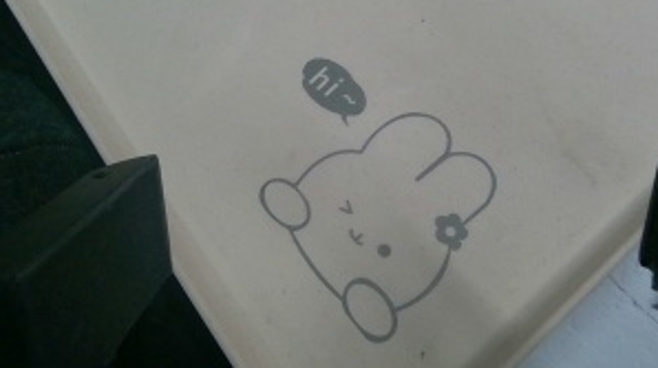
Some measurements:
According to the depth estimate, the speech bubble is 8 inches from the camera.
